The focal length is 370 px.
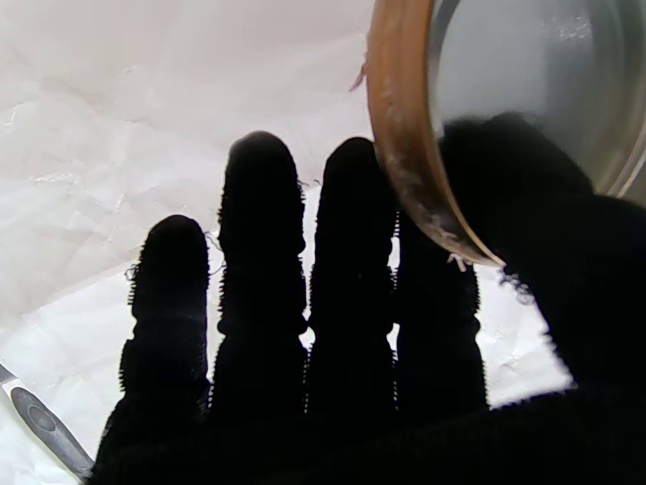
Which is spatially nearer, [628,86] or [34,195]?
[628,86]

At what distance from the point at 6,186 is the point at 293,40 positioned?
207mm

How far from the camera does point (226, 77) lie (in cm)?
20.7

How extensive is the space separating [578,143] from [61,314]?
0.299m

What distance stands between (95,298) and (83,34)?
163 mm

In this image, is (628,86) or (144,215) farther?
(144,215)

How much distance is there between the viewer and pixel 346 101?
20.4 cm

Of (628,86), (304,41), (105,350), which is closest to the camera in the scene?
(628,86)

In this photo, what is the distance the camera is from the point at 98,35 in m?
0.209

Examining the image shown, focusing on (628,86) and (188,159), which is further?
(188,159)

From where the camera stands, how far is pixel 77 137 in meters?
0.224

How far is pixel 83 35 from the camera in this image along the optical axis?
0.688ft

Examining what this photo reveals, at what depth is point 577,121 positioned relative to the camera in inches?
4.53

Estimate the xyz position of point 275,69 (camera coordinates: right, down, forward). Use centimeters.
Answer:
(-2.7, -9.7, 20.3)

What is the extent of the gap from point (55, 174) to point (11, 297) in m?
0.092

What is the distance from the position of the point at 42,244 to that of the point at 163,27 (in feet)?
0.522

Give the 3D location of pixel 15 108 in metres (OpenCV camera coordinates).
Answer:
(-0.193, -0.084, 0.222)

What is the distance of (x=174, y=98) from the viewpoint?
0.213 meters

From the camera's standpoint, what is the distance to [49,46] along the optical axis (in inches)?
8.35

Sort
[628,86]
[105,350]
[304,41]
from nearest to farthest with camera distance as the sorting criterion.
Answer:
1. [628,86]
2. [304,41]
3. [105,350]

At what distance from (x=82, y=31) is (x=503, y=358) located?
0.320 m

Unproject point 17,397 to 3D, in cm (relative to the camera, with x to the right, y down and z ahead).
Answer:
(-22.1, 11.2, 25.9)

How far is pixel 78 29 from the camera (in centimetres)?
20.9
